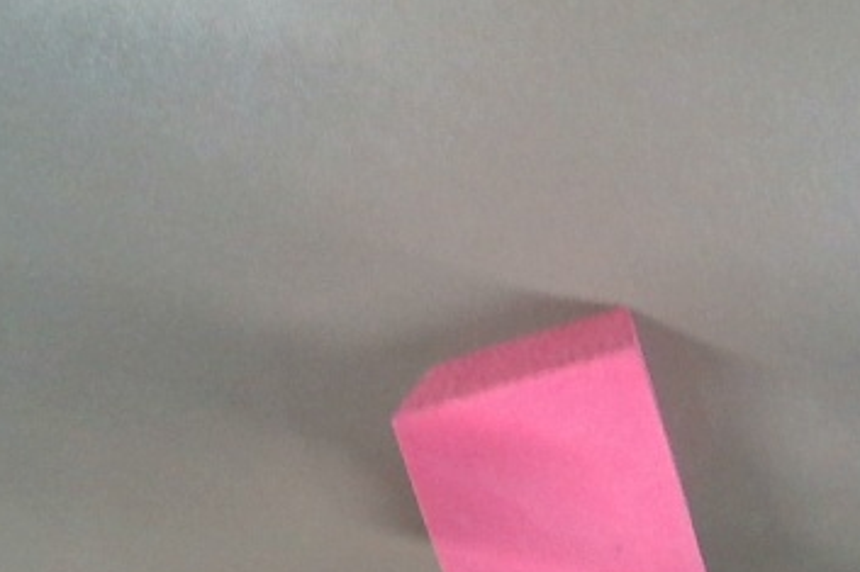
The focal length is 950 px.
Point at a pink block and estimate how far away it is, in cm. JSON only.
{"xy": [532, 439], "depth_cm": 21.8}
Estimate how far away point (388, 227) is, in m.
0.274
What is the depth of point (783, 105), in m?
0.255
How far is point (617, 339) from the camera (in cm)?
22.7
